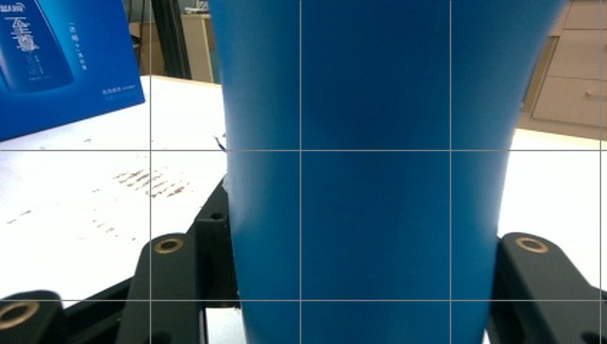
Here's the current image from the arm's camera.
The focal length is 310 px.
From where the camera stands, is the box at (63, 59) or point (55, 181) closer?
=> point (55, 181)
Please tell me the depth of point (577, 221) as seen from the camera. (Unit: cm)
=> 20.4 centimetres
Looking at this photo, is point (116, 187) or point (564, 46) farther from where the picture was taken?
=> point (564, 46)
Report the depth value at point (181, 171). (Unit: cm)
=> 27.8 centimetres
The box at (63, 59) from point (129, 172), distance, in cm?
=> 21.8 centimetres
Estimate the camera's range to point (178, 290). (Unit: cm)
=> 5.9 centimetres
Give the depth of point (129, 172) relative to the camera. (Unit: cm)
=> 27.6 centimetres
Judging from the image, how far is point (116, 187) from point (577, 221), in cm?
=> 33.9 centimetres
